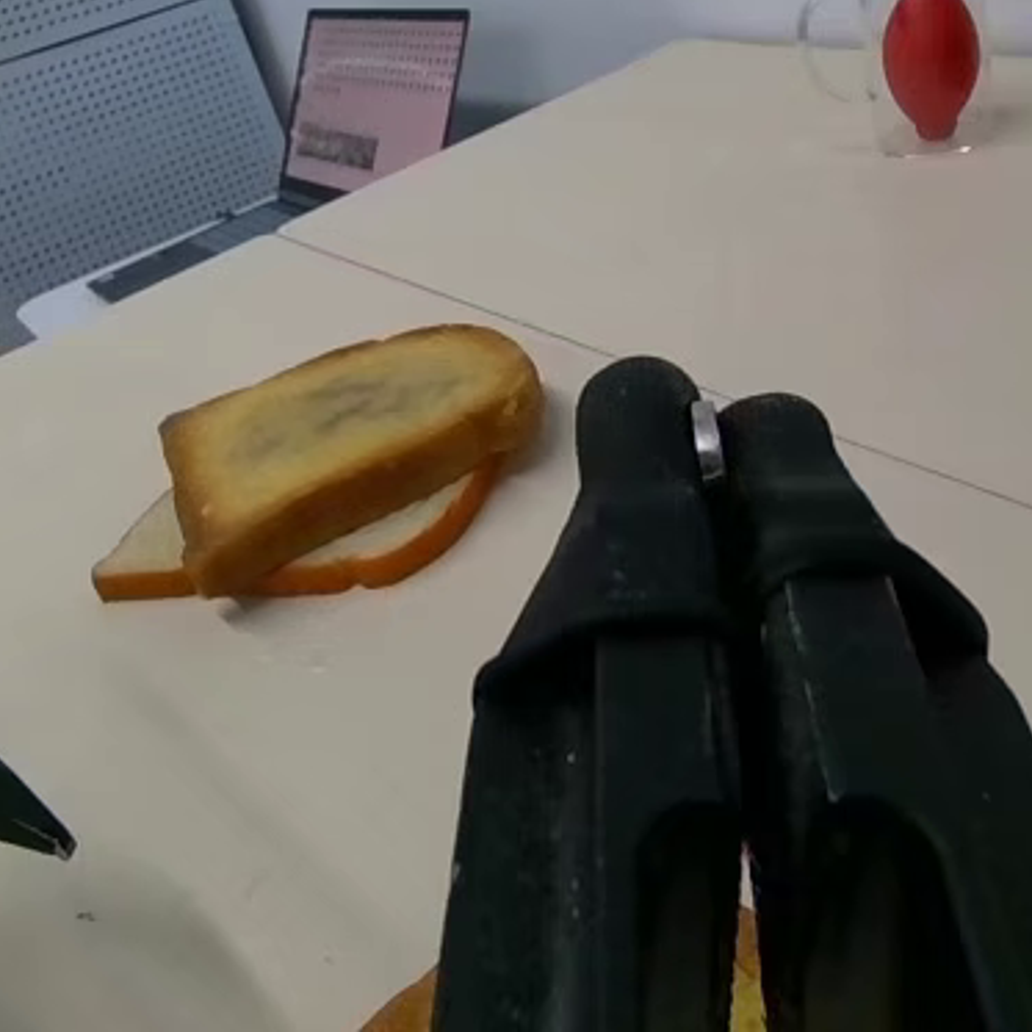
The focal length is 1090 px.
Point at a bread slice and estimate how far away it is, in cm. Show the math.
Position in the image: (302, 457)
Edge pixels: (177, 516), (534, 373)
Span in pixels = √((534 − 177)² + (516 − 373)²) = 385 px
True span ≈ 13.5 cm
Distance = focal length × true span / span in pixels = 1090 × 13.5 / 385 = 38.2 cm
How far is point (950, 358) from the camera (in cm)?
40.5
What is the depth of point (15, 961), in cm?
26.4
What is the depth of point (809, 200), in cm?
56.3
